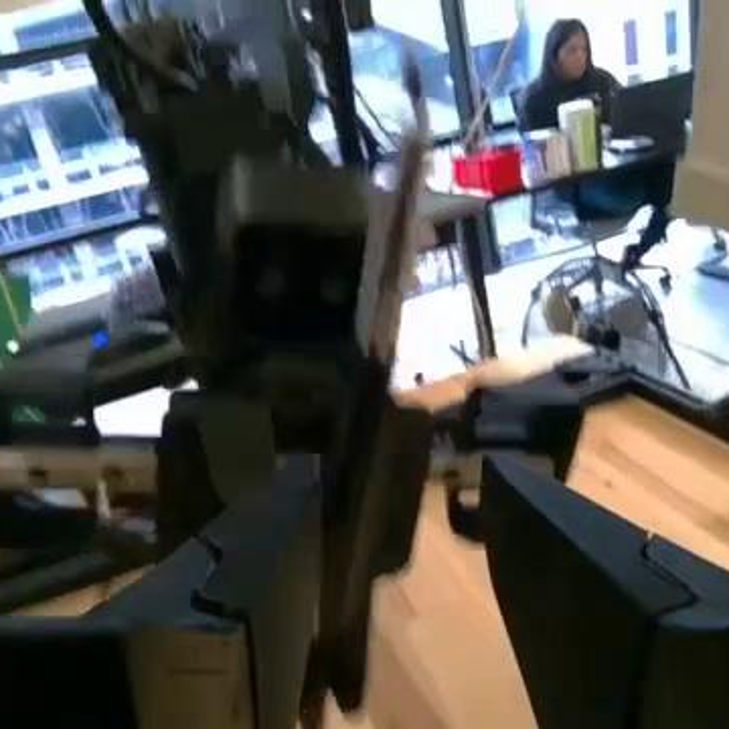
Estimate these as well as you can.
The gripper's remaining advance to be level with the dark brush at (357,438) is 61mm.
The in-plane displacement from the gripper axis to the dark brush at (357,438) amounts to 8mm to the left and 24mm down.
